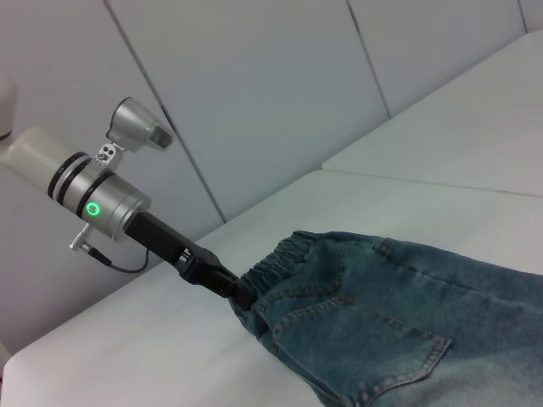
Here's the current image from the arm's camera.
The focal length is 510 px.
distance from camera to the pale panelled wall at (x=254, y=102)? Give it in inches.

Depth: 35.0 in.

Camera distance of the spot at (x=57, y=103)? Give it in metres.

I'd say 0.764 m.

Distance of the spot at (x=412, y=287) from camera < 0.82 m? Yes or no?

yes

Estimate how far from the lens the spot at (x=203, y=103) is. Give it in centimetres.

That's 85.3 cm.

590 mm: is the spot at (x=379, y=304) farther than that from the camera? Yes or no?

no

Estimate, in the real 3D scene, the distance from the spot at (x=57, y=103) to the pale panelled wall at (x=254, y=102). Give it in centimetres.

Around 31.3 cm, point to point.

